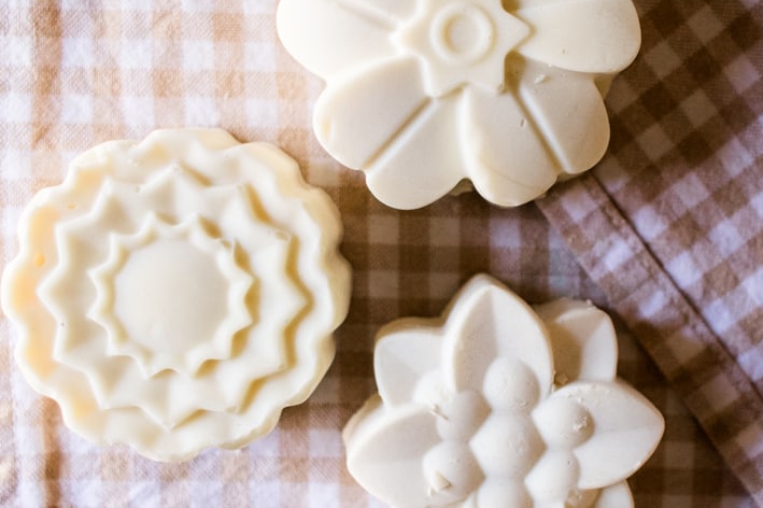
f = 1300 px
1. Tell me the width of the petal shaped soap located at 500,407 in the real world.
about 6.2 centimeters
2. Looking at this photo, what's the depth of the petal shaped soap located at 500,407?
about 26.5 centimeters
